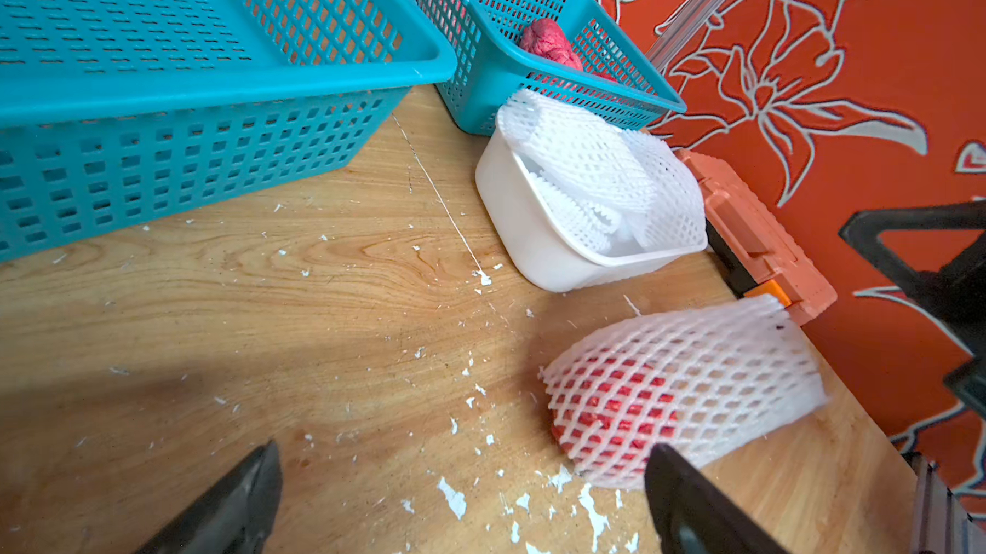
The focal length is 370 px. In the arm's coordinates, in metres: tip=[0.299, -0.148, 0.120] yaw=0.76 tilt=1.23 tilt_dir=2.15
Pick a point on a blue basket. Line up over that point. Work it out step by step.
Blue basket: at (129, 97)
Spot straight below the gripper: (357, 521)
Error right in the picture: about -0.110 m
Error up in the picture: about 0.076 m
Picture right, in the arm's axes = (cos(yaw), sin(yaw)) = (cos(0.76), sin(0.76)) = (0.725, 0.689)
Picture up, in the arm's axes = (-sin(yaw), cos(yaw)) = (-0.689, 0.725)
Move = error right * picture right + error up * picture up = -0.110 * (0.725, 0.689) + 0.076 * (-0.689, 0.725) = (-0.132, -0.021) m
Goal = tip + move = (0.299, -0.148) + (-0.132, -0.021) = (0.167, -0.169) m
Distance to move = sqrt((-0.132)^2 + (-0.021)^2) = 0.134 m
Lined up before moving (within 0.02 m)? 0.134 >= 0.02, so no
